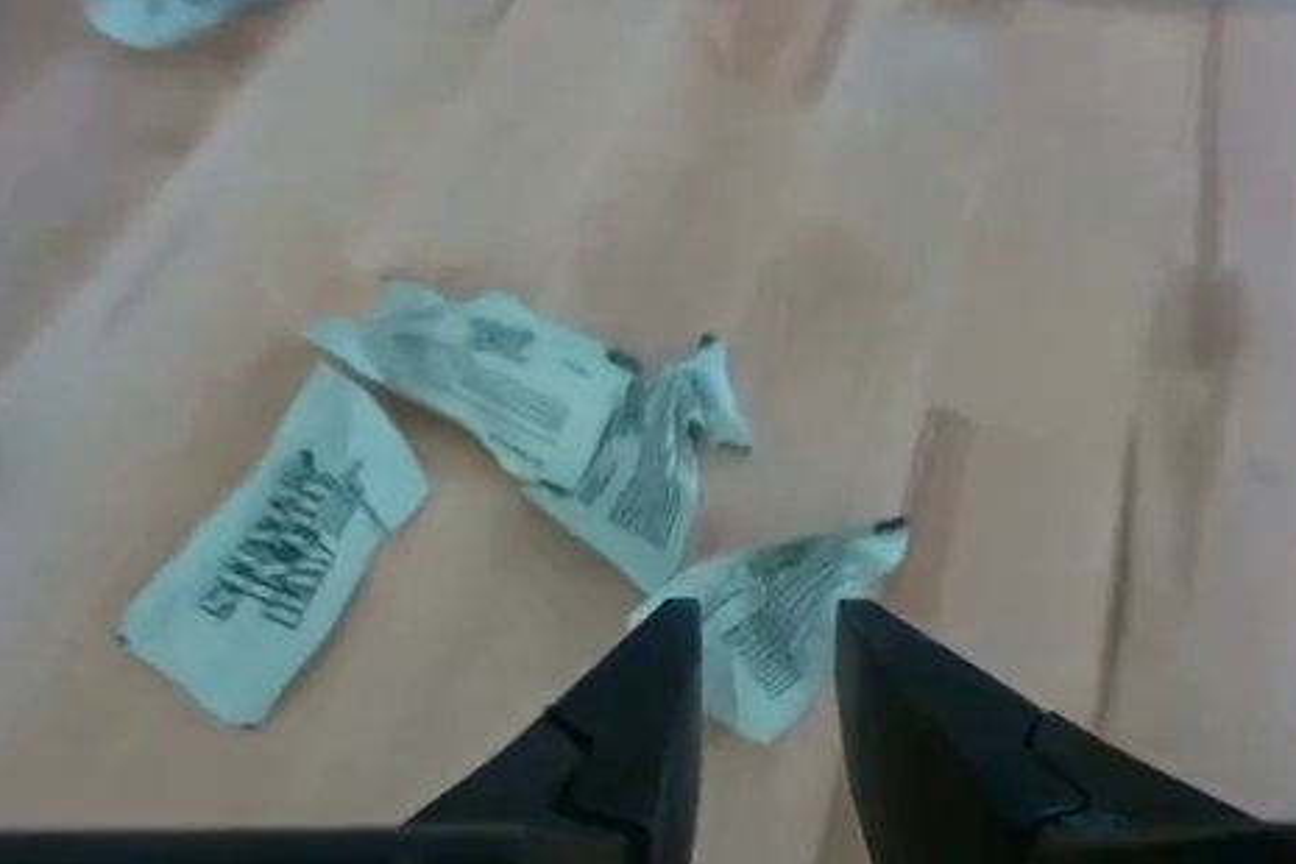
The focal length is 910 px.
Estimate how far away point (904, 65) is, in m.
0.242
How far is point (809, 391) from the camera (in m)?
0.192
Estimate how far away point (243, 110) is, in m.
0.214
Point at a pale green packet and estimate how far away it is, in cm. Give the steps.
Location: (235, 614)
Endpoints: (181, 683), (385, 418)
Size in pixels = sqrt((385 - 181)^2 + (683 - 418)^2) = 334 px
Actual size ≈ 5.7 cm
Depth = focal length * actual size / size in pixels = 910 * 5.7 / 334 = 15.5 cm
